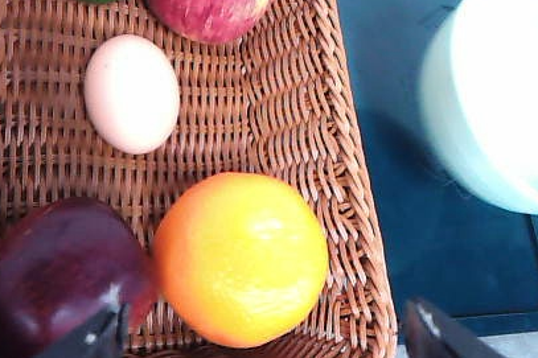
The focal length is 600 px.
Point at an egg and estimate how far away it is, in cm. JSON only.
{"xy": [130, 79], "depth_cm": 27.2}
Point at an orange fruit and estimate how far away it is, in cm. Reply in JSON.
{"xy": [238, 247], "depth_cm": 24.4}
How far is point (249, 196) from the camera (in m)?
0.256
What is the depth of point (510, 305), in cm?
39.4
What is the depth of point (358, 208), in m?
0.288
